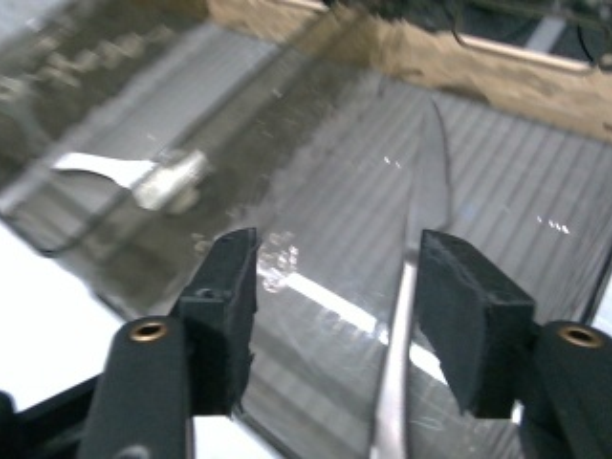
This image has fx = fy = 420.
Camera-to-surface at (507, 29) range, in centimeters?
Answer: 24.9
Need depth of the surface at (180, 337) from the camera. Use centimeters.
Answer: 6.4
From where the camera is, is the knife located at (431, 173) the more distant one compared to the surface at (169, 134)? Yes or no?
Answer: no
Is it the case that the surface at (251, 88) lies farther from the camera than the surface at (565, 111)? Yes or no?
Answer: no
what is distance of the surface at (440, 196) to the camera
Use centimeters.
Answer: 24.1
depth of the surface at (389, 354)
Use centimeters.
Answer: 19.7
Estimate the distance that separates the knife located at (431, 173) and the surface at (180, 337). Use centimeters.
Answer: 21.5
